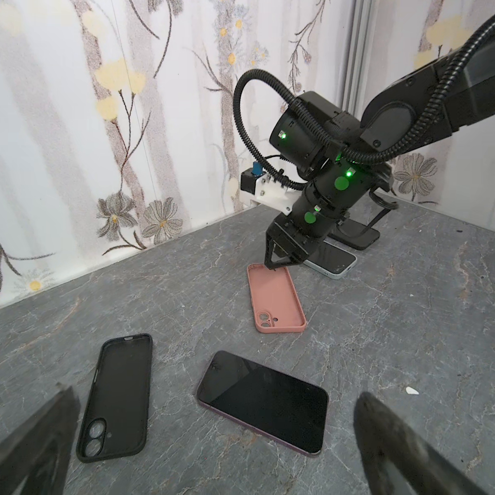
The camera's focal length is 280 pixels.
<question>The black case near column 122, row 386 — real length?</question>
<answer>0.148 metres end to end.</answer>
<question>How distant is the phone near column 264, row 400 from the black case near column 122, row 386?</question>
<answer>Best guess: 0.182 metres.</answer>
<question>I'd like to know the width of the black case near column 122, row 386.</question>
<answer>Approximately 0.081 metres.</answer>
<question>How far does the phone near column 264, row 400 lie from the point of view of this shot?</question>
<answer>Around 0.325 metres.</answer>
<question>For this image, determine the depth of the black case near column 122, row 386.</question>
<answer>Close to 0.360 metres.</answer>
